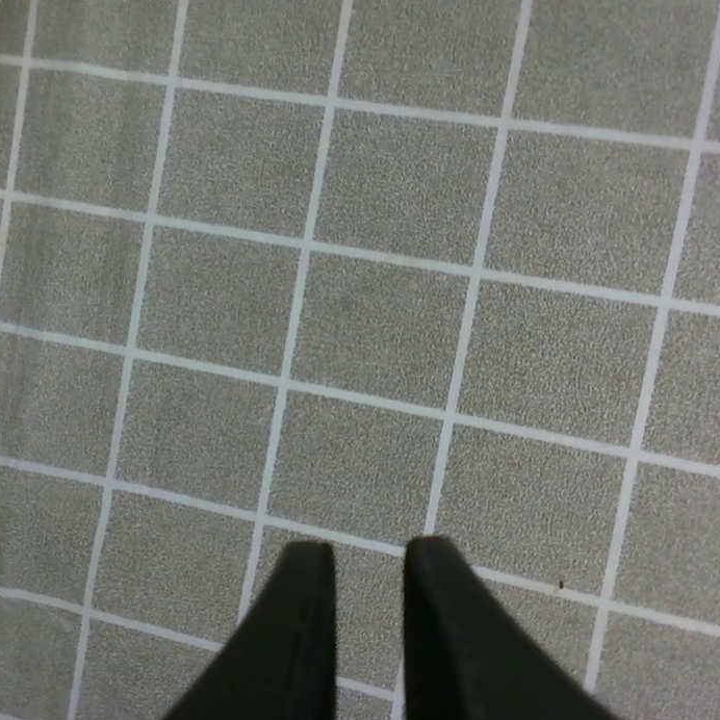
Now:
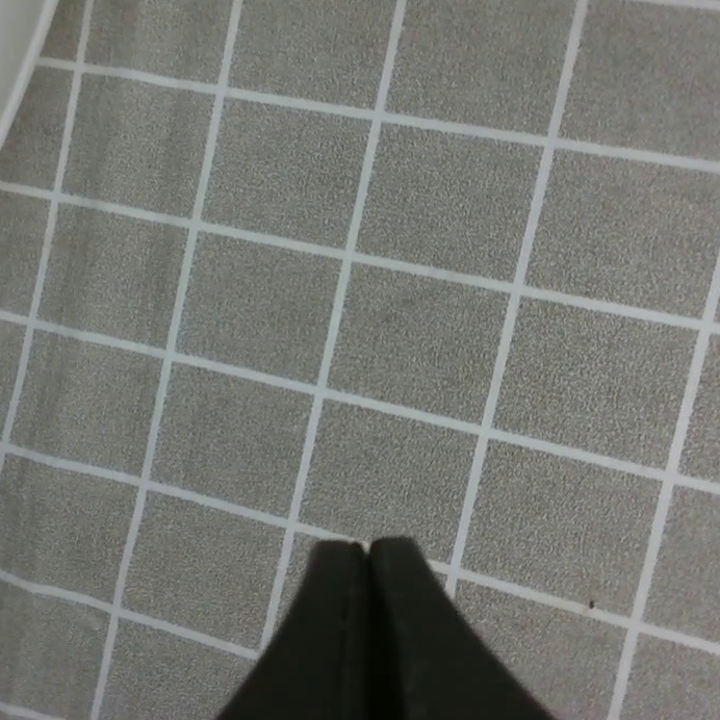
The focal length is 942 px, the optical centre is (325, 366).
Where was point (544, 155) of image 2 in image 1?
[498, 136]
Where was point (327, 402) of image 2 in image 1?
[291, 393]
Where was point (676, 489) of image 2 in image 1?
[641, 466]
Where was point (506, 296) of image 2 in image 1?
[465, 279]
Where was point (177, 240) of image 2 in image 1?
[133, 235]
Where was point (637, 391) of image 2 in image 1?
[599, 370]
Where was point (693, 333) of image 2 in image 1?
[652, 309]
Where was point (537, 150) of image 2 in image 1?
[491, 131]
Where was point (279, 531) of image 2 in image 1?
[248, 525]
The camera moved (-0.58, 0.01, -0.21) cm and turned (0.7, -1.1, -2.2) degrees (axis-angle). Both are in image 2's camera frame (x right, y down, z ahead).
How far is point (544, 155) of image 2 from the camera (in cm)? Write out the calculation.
Match in image 1: (498, 136)
Lens distortion: small
With the camera's turn undone = (498, 136) rotated by (-0.7, 1.1, 2.2) degrees = (525, 154)
Parallax in x = 525 − 544 = -19 px
Pixels from centre = 525 − 325 = 200 px
Depth = (focal length × move right − pixels from centre × move ahead) / parallax = (942 × (-0.58) − 200 × (-0.21)) / (-19) = (-546.36 − (-42)) / (-19) = -504.36 / (-19) = 26.5 cm
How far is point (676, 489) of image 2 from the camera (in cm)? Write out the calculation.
Match in image 1: (641, 466)
Lens distortion: small
With the camera's turn undone = (641, 466) rotated by (-0.7, 1.1, 2.2) degrees = (657, 491)
Parallax in x = 657 − 676 = -19 px
Pixels from centre = 657 − 325 = 332 px
Depth = (focal length × move right − pixels from centre × move ahead) / parallax = (942 × (-0.58) − 332 × (-0.21)) / (-19) = (-546.36 − (-69.72)) / (-19) = -476.64 / (-19) = 25.1 cm
